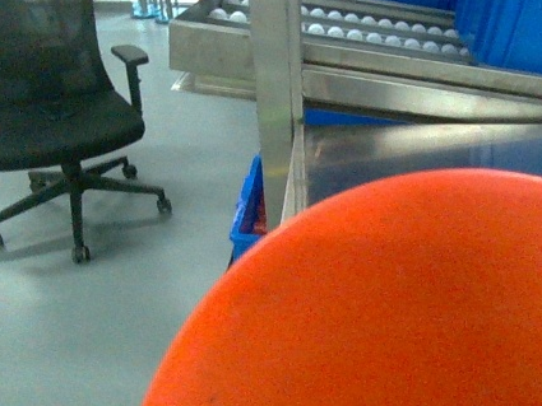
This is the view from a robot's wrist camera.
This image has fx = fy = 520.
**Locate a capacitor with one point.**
Not visible

